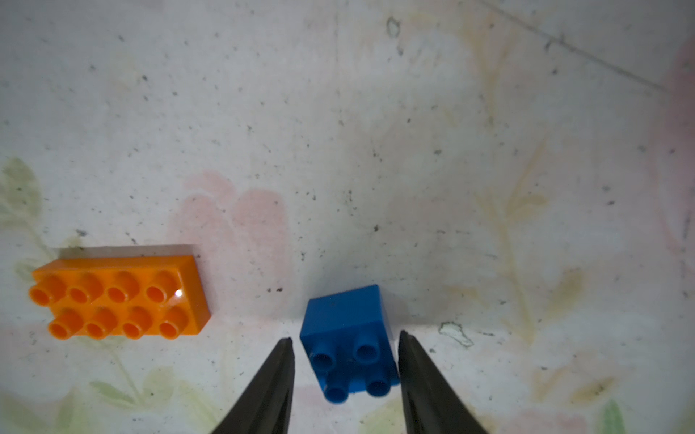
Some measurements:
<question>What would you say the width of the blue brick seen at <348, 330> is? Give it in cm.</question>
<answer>2.9 cm.</answer>
